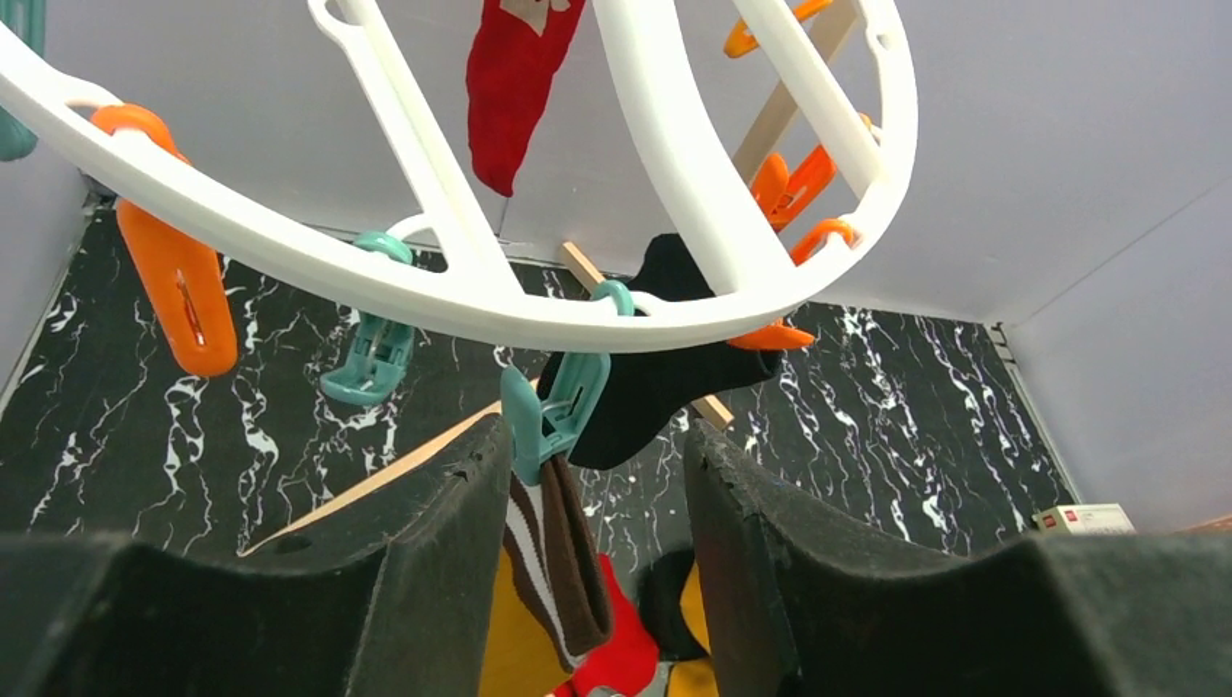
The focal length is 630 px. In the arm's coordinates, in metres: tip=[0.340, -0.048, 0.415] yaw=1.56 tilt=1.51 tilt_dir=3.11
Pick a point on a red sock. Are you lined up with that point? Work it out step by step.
Red sock: at (618, 667)
Spot straight below the gripper: (422, 682)
Offset right in the picture ≈ 0.150 m
Offset up in the picture ≈ 0.018 m
Picture right, in the arm's axes = (cos(yaw), sin(yaw)) = (cos(1.56), sin(1.56)) = (0.011, 1.000)
Picture up, in the arm's axes = (-sin(yaw), cos(yaw)) = (-1.000, 0.011)
Move = offset right · picture right + offset up · picture up = 0.150 · (0.011, 1.000) + 0.018 · (-1.000, 0.011) = (-0.016, 0.150) m
New position = tip + move = (0.340, -0.048) + (-0.016, 0.150) = (0.324, 0.102) m
Length of the move = √((-0.016)² + 0.150²) = 0.151 m
Lined up (within 0.02 m)? 0.151 ≥ 0.02, so no
